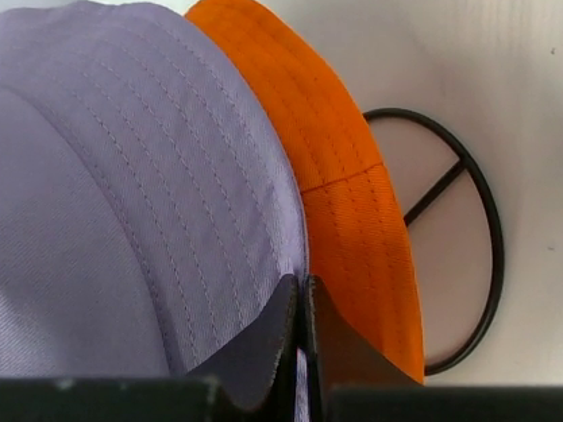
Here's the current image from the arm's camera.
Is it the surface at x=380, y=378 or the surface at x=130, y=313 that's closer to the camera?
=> the surface at x=380, y=378
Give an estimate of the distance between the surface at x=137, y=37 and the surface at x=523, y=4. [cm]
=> 15.3 centimetres
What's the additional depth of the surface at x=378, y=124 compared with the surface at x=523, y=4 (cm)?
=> 7.5 centimetres
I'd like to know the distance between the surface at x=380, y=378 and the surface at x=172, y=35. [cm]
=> 13.0 centimetres
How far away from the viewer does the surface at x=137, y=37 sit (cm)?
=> 17.0 centimetres
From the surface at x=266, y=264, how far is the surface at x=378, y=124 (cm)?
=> 16.0 centimetres
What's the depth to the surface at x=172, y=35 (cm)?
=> 16.8 centimetres
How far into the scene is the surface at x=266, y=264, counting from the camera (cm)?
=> 15.1 centimetres
